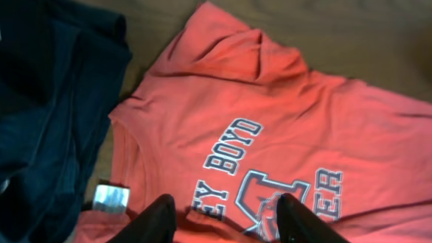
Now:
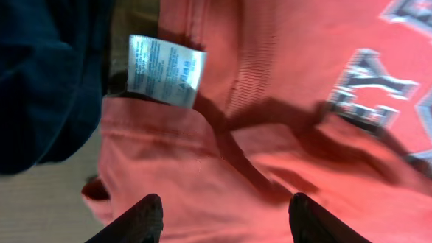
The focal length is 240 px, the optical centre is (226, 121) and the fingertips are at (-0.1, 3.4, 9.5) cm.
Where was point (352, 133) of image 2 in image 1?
[204, 218]
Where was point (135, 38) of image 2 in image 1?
[99, 186]
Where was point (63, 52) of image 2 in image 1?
[70, 195]
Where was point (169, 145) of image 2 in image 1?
[112, 228]
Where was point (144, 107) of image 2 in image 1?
[100, 216]
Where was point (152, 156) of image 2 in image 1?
[102, 235]
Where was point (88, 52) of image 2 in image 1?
[80, 194]
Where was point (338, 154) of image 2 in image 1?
[198, 229]
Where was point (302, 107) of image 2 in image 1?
[179, 210]
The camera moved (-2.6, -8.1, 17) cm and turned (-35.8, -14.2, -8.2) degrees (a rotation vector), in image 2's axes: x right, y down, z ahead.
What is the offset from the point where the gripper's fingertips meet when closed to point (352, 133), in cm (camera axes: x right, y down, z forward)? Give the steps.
Same point in image 1: (204, 218)
Lens distortion: small
With the camera's turn undone = (204, 218) rotated by (35.8, 14.2, 8.2) degrees = (263, 62)
Disparity in x = 263 - 352 = -89 px
Pixels from centre = 263 - 226 = 37 px
Depth = (focal length × move right - pixels from centre × move ahead) / disparity = (240 × (-2.6) - 37 × 17) / (-89) = (-624 - 629) / (-89) = -1253 / (-89) = 14.1 cm
Right of the camera = (x - centre x) × depth / focal length = (352 - 226) × 14.1 / 240 = 7.4 cm
Down from the camera = (y - centre y) × depth / focal length = (133 - 121) × 14.1 / 240 = 0.7 cm
Offset = (right, down, depth) - fingertips = (7.4, 0.7, 14.1) - (-0.1, 3.4, 9.5) = (7.5, -2.7, 4.6) cm
Between the fingers? no
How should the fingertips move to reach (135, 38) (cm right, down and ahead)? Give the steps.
Same point in image 1: (99, 186)
Lens distortion: small
With the camera's turn undone = (99, 186) rotated by (35.8, 14.2, 8.2) degrees = (168, 17)
Disparity in x = 168 - 135 = 33 px
Pixels from centre = 168 - 226 = -58 px
Depth = (focal length × move right - pixels from centre × move ahead) / disparity = (240 × (-2.6) - (-58) × 17) / 33 = (-624 - (-986)) / 33 = 362 / 33 = 11.0 cm
Right of the camera = (x - centre x) × depth / focal length = (135 - 226) × 11.0 / 240 = -4.2 cm
Down from the camera = (y - centre y) × depth / focal length = (38 - 121) × 11.0 / 240 = -3.8 cm
Offset = (right, down, depth) - fingertips = (-4.2, -3.8, 11.0) - (-0.1, 3.4, 9.5) = (-4.1, -7.2, 1.5) cm
Between the fingers? no
